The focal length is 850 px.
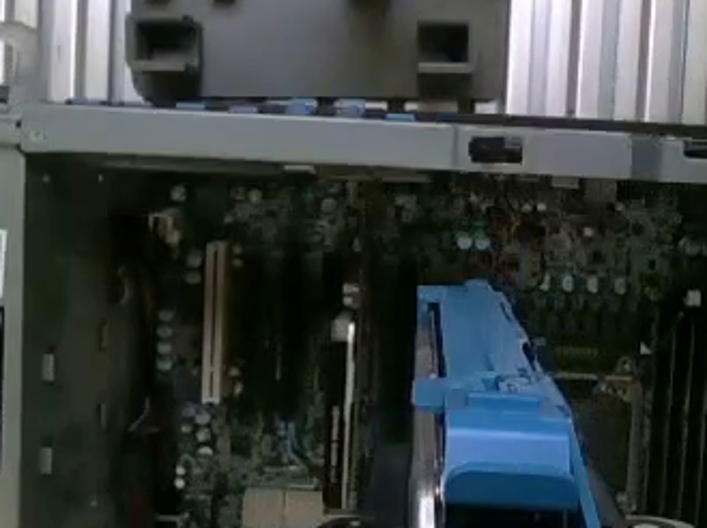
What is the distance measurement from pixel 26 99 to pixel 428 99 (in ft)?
0.70

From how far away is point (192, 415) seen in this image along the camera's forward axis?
468 millimetres

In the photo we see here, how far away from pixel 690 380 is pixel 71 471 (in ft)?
1.03

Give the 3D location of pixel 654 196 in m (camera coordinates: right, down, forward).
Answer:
(0.162, -0.036, 0.445)

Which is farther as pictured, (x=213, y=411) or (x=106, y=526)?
(x=213, y=411)

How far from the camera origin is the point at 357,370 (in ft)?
1.44

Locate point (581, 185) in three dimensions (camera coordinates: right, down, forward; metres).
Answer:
(0.117, -0.040, 0.427)

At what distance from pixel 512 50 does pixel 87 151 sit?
253mm

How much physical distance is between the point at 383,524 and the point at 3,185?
245mm

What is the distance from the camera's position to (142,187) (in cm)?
44.4

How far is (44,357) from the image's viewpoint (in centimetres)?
34.5

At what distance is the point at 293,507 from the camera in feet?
1.55

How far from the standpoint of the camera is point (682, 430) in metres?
0.46

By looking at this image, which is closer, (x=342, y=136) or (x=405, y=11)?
(x=342, y=136)

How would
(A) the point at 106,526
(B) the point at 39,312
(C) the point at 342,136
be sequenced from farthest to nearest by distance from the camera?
(A) the point at 106,526 → (B) the point at 39,312 → (C) the point at 342,136

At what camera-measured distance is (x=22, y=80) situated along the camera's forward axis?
343 millimetres

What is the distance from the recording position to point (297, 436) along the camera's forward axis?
18.42 inches

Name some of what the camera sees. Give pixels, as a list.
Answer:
- disk (491, 411)
